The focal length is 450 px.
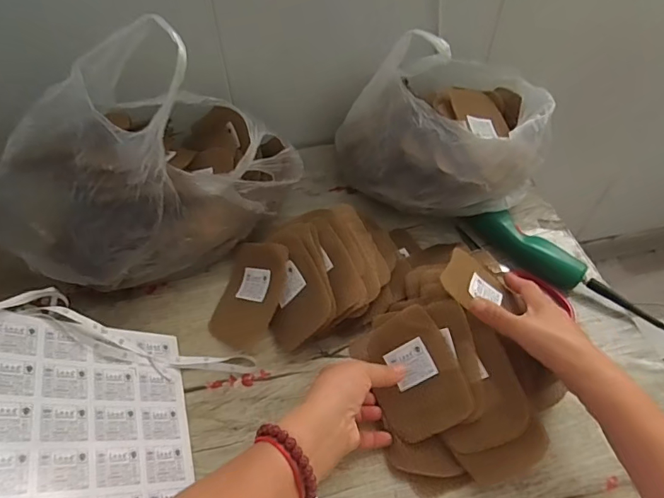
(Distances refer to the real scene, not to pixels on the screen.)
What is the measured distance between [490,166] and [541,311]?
0.620ft

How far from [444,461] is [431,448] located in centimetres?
1.7

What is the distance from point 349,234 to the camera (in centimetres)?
54.1

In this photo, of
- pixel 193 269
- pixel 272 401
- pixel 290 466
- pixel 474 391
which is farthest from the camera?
pixel 193 269

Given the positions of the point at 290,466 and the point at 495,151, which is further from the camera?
the point at 495,151

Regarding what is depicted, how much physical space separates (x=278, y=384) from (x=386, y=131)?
34.9 centimetres

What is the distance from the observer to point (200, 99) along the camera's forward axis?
0.53 m

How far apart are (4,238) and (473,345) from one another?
485 mm

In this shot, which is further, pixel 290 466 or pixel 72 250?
pixel 72 250

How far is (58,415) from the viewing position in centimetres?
39.6

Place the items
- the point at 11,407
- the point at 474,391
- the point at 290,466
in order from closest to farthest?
the point at 290,466 → the point at 11,407 → the point at 474,391

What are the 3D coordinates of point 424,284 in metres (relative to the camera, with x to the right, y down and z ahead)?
(0.109, 0.042, 0.533)

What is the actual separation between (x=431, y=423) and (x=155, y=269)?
342 mm

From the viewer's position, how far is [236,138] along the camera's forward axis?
634 mm

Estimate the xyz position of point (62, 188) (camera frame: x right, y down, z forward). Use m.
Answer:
(-0.269, -0.060, 0.450)

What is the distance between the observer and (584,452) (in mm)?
462

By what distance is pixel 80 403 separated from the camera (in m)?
0.42

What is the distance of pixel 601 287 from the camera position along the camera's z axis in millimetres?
567

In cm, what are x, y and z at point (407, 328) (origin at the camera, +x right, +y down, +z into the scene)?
(7.9, 8.3, 47.4)

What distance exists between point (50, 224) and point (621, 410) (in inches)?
21.69

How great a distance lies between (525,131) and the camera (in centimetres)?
52.7

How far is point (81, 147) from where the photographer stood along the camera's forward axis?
0.43 m

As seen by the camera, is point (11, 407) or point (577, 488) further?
point (577, 488)
